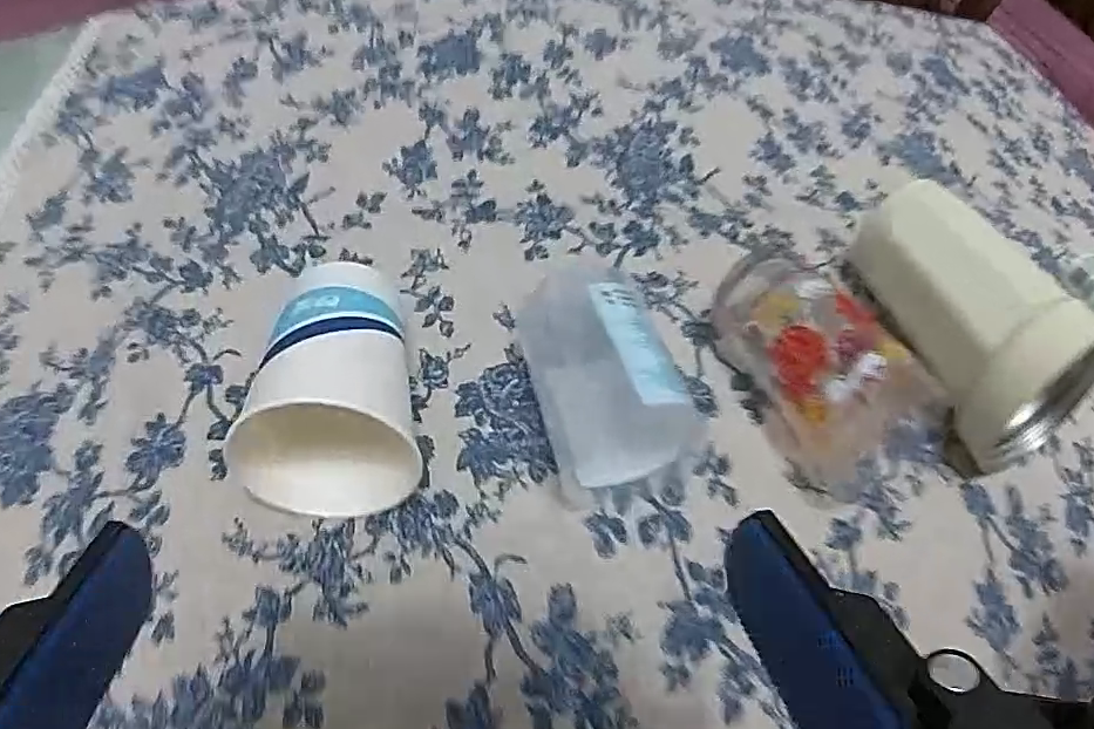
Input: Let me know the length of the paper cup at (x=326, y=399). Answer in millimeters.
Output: I'd say 98mm.
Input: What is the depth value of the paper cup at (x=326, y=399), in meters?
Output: Around 0.237m.
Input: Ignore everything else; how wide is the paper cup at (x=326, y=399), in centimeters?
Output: Approximately 6.1cm.
